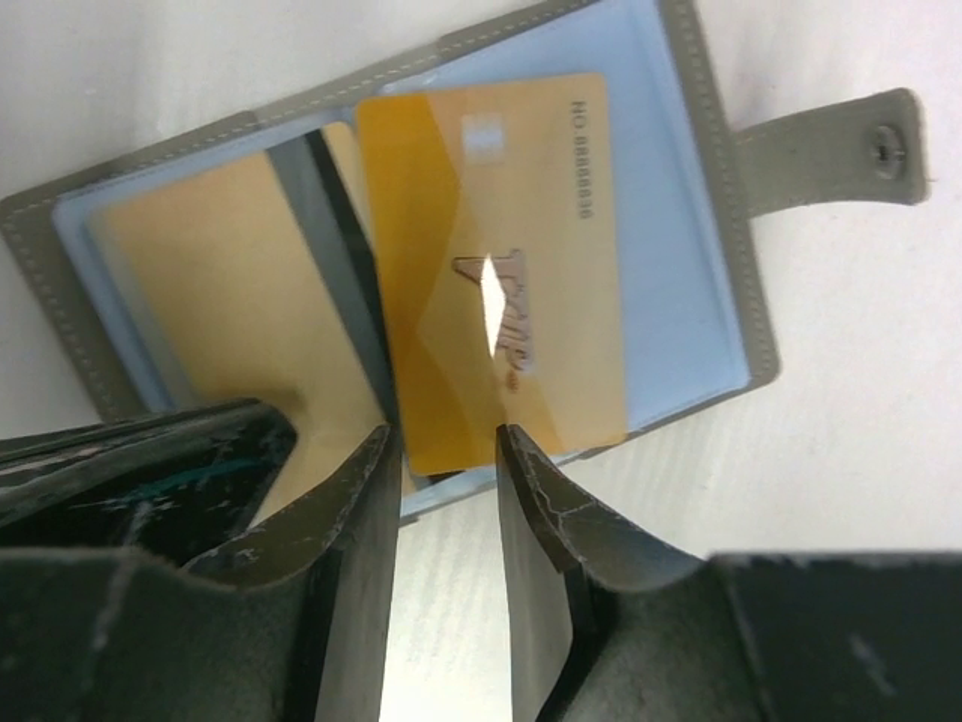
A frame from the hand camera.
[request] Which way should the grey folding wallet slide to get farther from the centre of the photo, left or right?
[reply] right
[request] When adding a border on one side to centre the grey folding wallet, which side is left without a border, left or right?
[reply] left
